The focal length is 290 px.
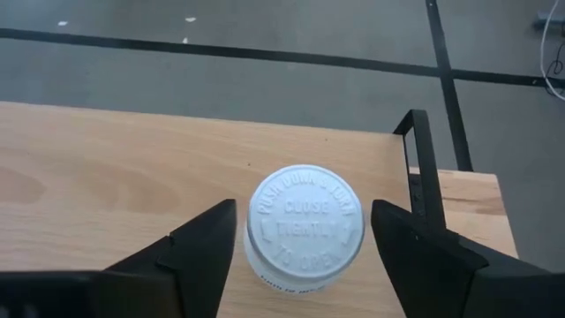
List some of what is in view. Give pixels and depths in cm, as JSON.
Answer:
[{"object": "shelf", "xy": [116, 177], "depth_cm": 21.9}, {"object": "white bottle", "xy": [303, 227], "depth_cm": 10.2}]

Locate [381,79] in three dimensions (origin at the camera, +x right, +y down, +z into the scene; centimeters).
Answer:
(52.4, -42.2, 147.5)

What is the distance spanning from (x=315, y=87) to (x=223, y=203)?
139.1cm

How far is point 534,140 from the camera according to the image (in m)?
1.38

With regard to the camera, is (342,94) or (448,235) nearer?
(448,235)

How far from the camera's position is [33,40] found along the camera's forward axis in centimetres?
144.3

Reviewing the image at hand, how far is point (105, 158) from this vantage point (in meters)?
0.23

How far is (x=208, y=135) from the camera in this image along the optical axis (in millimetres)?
238

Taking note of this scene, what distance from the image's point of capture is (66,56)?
1.41m

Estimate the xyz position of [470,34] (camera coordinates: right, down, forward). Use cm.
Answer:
(116.0, -77.1, 172.4)

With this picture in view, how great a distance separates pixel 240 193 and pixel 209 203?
0.078 feet

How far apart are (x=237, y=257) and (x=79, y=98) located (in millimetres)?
1470

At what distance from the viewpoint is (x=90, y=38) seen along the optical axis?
4.802 ft

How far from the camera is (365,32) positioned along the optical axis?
5.417 feet

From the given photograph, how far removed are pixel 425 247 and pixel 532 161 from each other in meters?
1.70

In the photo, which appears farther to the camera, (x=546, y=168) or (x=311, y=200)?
(x=546, y=168)

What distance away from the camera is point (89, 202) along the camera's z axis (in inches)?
8.25

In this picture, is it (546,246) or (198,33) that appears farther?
(198,33)
